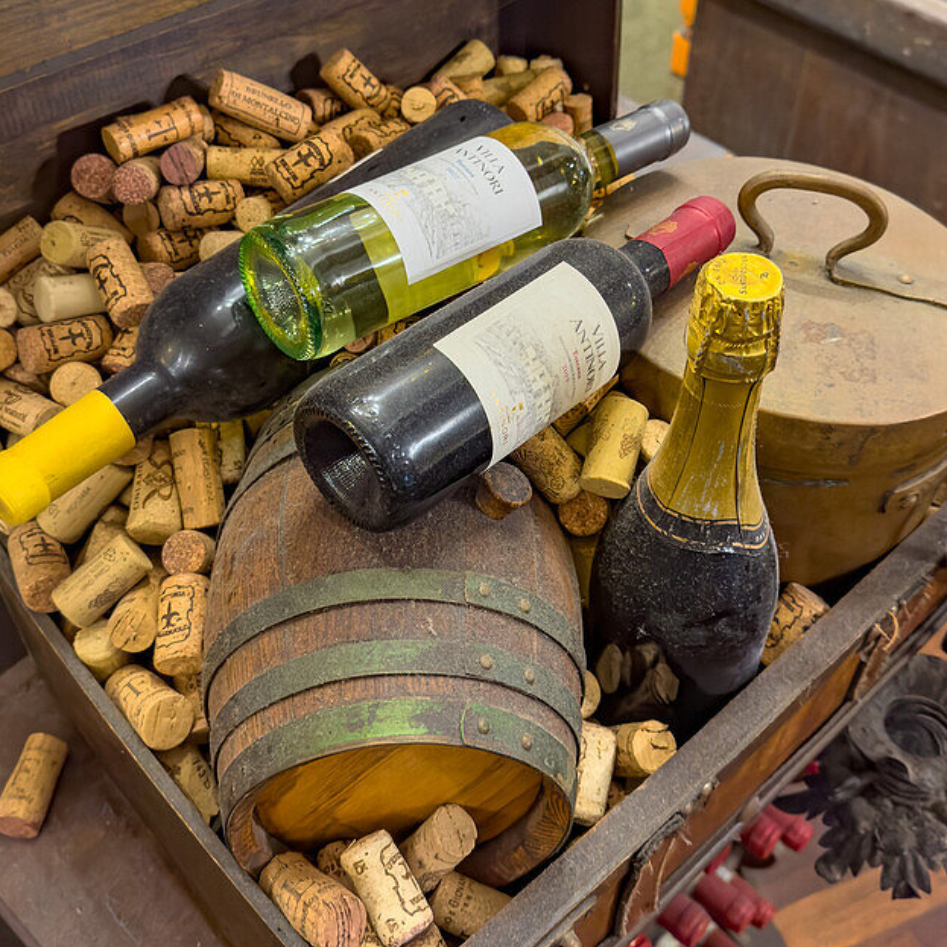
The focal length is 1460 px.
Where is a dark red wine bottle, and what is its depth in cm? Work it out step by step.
Position in the image: (490, 368)
Edge pixels: (316, 485), (728, 212)
Span in pixels = sqrt((728 - 316)**2 + (485 - 212)**2) = 494 px
True span ~ 26.1 cm
Depth = focal length * true span / span in pixels = 1460 * 26.1 / 494 = 77.1 cm
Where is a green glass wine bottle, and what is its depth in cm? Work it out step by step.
Position in the image: (437, 225)
Edge pixels: (253, 309), (684, 119)
Span in pixels = sqrt((684 - 253)**2 + (309 - 119)**2) = 471 px
True span ~ 27.9 cm
Depth = focal length * true span / span in pixels = 1460 * 27.9 / 471 = 86.5 cm
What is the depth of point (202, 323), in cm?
87.5
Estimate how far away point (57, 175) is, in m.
0.979
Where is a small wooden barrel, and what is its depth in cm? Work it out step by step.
Position in the image: (388, 669)
Edge pixels: (218, 558), (572, 789)
Span in pixels = sqrt((572 - 218)**2 + (789 - 558)**2) = 423 px
True span ~ 22.1 cm
Depth = focal length * true span / span in pixels = 1460 * 22.1 / 423 = 76.3 cm
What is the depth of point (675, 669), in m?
0.894
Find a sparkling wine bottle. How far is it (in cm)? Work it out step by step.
Position in the image: (703, 503)
Edge pixels: (677, 731), (739, 253)
Span in pixels = sqrt((739 - 677)**2 + (731 - 253)**2) = 482 px
True span ~ 28.1 cm
Depth = focal length * true span / span in pixels = 1460 * 28.1 / 482 = 85.1 cm
